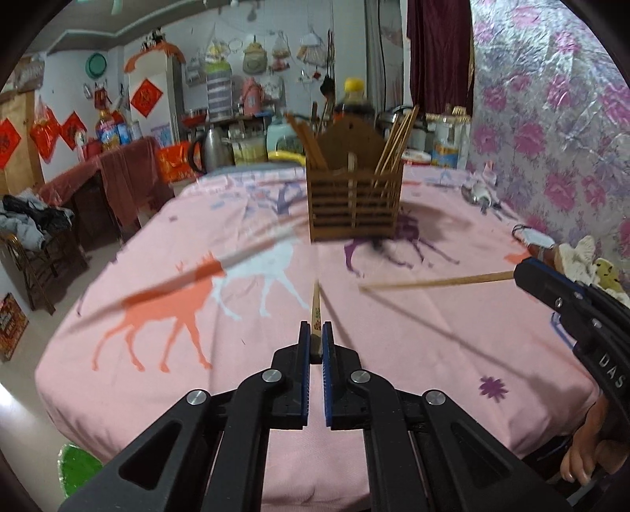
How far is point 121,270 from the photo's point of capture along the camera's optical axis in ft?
1.103

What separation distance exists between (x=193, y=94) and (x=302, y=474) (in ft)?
9.649

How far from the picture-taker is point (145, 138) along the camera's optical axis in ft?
4.768

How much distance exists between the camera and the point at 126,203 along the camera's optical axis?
1.332 m

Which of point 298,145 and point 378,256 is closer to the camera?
point 378,256

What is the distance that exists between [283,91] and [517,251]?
2.498 metres

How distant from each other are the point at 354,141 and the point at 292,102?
2304mm

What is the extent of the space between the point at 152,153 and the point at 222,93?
0.827 m

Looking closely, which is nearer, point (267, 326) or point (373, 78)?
point (267, 326)

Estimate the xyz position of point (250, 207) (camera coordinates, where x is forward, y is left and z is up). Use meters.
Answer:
(0.509, 0.145, 0.133)

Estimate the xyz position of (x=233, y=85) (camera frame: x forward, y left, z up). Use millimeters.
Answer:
(1805, 823, 1826)

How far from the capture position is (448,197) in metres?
0.556

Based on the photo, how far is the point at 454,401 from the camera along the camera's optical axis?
0.168m

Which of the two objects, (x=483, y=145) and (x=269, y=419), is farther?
(x=483, y=145)

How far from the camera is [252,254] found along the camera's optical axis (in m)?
0.359

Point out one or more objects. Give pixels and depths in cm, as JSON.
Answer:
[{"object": "pink tablecloth", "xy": [393, 354], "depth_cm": 21.7}, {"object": "slatted holder", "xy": [354, 205], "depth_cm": 36.0}]

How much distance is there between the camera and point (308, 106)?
210.6 centimetres

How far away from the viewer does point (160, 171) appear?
1.695 metres
